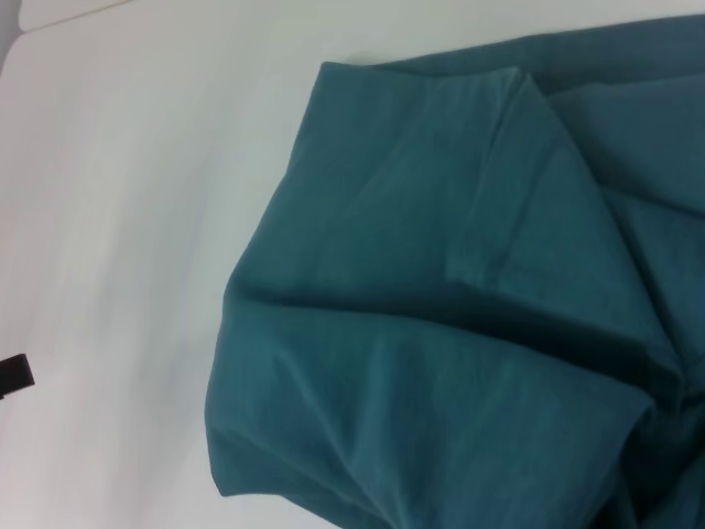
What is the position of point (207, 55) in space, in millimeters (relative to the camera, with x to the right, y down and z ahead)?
(-104, -145, 461)

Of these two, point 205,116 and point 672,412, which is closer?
point 672,412

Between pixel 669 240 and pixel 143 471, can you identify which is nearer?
pixel 669 240

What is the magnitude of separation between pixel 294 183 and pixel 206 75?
0.14 meters

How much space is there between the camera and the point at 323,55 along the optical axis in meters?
0.39

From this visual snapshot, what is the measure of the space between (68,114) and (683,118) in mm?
487

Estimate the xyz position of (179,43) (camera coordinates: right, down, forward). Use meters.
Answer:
(-0.130, -0.162, 0.486)

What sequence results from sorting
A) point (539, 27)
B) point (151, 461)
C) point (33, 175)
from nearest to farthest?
point (539, 27) < point (151, 461) < point (33, 175)

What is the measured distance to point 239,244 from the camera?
39.9cm

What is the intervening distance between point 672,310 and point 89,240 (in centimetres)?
41.4

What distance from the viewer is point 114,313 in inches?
18.26

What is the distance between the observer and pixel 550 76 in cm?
29.6

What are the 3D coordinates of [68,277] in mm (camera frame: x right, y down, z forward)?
(-220, 7, 511)

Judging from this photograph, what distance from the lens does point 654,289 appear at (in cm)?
23.4

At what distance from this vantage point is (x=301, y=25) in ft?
1.33

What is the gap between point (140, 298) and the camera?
44.9 centimetres

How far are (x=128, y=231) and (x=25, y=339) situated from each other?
0.14 metres

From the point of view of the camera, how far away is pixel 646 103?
268mm

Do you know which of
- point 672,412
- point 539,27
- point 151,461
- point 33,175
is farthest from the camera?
point 33,175

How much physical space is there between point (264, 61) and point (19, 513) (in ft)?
1.19

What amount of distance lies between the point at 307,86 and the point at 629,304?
234 mm

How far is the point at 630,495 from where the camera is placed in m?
0.24

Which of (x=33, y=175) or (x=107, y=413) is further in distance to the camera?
(x=33, y=175)
